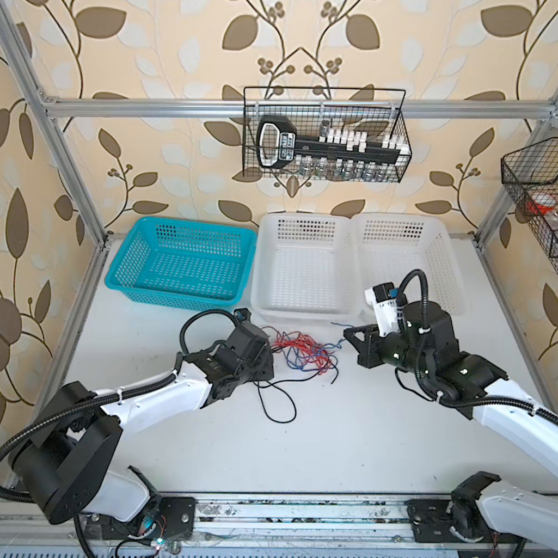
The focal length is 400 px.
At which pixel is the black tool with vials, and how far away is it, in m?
(330, 152), 0.858 m
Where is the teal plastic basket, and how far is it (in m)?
(198, 265), 1.158 m
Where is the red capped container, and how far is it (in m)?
(543, 203), 0.817 m
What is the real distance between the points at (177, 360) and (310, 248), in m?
0.673
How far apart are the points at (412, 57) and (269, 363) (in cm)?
71.7
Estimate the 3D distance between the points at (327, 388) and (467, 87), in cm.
75.2
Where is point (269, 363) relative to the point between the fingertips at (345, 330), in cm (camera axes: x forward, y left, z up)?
-0.9, 15.3, -6.3
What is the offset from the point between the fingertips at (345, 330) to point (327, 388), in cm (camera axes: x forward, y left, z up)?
11.0, 1.9, -14.7
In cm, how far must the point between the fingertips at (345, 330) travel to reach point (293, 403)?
22.4
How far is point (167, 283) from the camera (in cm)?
111.6
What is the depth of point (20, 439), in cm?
40.6
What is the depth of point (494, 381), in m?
0.552
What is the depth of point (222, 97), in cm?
92.8
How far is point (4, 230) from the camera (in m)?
0.836
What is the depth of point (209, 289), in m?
1.096
